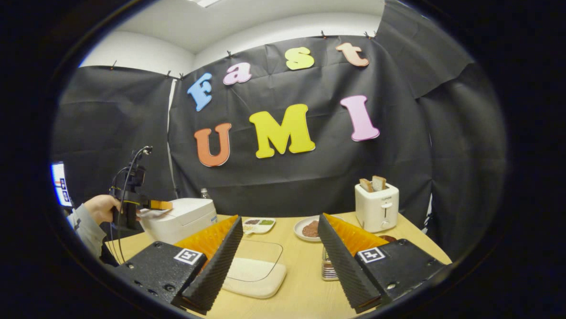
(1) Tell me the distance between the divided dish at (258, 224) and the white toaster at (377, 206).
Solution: 50.4 centimetres
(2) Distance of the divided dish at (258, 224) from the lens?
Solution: 64.5 centimetres
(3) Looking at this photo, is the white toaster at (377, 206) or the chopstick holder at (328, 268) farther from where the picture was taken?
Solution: the white toaster
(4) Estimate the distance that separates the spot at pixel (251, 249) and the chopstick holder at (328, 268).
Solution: 29.6 centimetres
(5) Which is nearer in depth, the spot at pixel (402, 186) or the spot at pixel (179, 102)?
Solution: the spot at pixel (402, 186)
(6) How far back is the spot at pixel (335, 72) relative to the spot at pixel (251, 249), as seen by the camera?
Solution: 36.2 centimetres
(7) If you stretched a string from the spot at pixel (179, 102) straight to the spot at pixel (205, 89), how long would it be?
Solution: 29.9 centimetres
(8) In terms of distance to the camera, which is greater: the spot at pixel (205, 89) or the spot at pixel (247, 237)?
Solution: the spot at pixel (205, 89)
